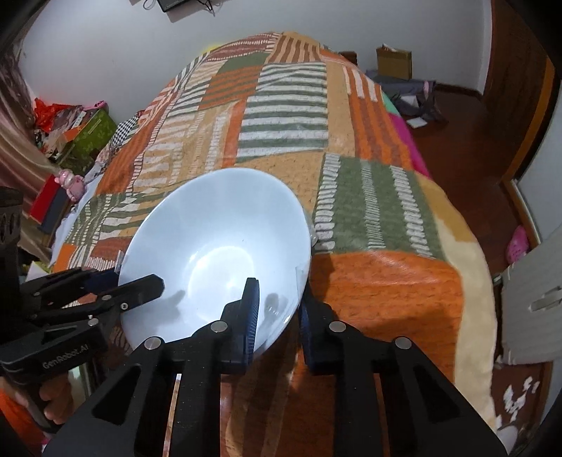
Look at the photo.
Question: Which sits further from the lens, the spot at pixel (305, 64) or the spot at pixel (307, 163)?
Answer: the spot at pixel (305, 64)

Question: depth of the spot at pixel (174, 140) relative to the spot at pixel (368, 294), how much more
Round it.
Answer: 21 centimeters

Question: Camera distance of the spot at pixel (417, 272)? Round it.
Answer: 11 centimeters

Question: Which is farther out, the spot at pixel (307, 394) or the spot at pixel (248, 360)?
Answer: the spot at pixel (307, 394)

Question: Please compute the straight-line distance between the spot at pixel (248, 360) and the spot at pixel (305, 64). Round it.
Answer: 44 centimeters

